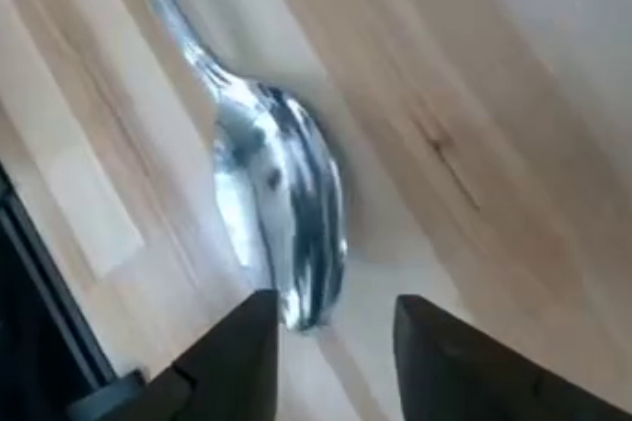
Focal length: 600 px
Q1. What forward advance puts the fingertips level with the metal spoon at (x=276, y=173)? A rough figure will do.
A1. 3 cm

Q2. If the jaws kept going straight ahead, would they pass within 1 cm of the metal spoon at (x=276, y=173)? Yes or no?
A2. No

